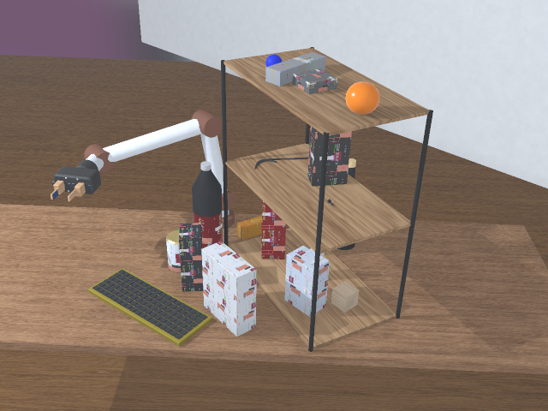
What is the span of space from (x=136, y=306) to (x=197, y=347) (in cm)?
22.7

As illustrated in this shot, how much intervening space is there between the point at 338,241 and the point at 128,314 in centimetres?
62.4

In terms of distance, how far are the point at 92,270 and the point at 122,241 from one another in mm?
168

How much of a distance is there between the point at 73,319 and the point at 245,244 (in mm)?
579

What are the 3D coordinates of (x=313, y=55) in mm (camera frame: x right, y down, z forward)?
(103, -390, 1659)

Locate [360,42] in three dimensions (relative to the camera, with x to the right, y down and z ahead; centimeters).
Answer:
(66.0, -123.8, 485.5)

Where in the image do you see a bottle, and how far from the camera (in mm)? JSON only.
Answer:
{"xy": [207, 205], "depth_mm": 1879}

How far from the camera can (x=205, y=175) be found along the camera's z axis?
1856 mm

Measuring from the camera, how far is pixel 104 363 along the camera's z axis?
2798mm

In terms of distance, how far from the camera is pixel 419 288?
6.177 feet

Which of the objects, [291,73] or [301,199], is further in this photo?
[301,199]

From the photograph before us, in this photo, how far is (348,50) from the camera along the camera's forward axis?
16.280 feet

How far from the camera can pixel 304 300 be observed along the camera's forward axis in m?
1.74

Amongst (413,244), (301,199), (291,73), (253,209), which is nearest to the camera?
(291,73)

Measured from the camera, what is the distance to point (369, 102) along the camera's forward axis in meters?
1.38

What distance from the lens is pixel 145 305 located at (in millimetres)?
1762

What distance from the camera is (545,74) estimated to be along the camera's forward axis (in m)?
3.98
